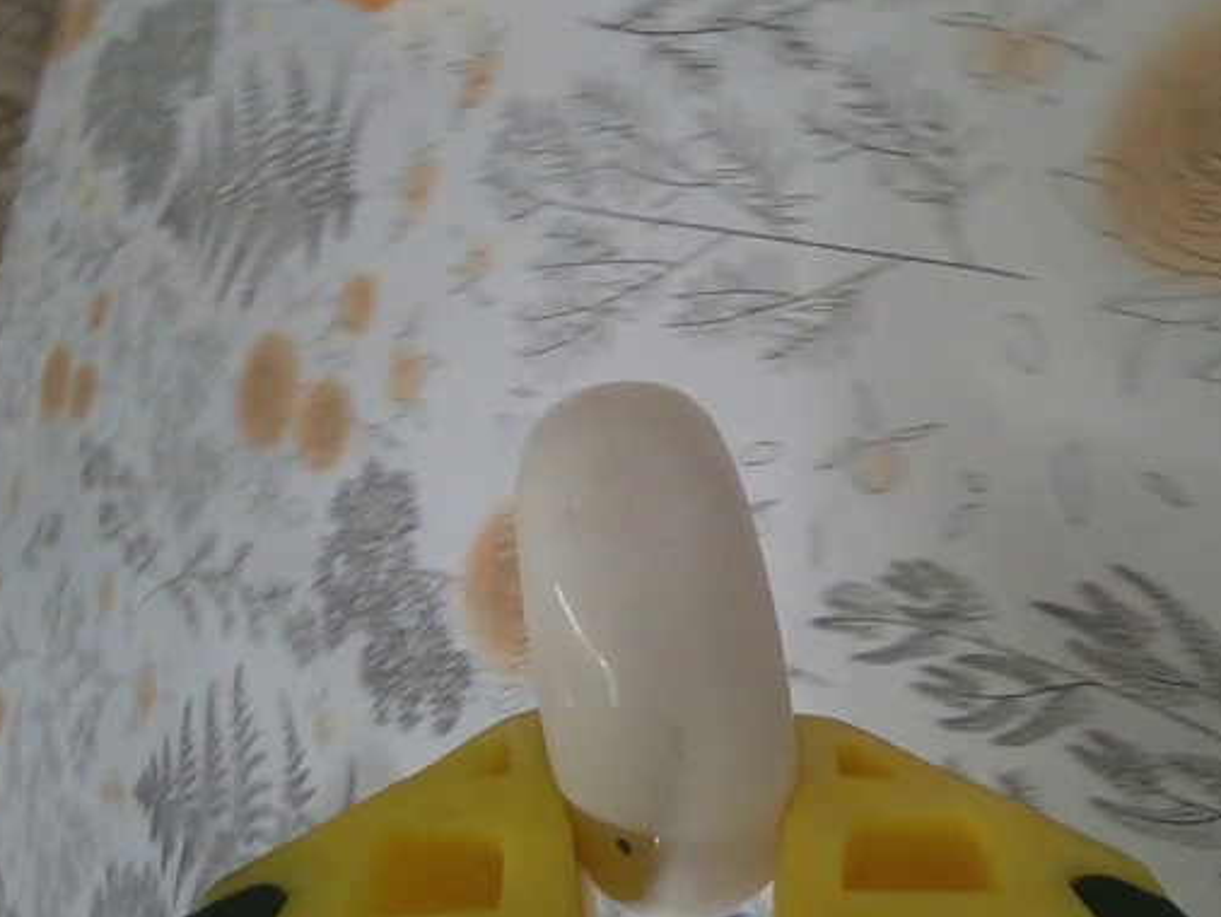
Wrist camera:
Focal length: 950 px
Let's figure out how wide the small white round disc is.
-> 2.0 centimeters.
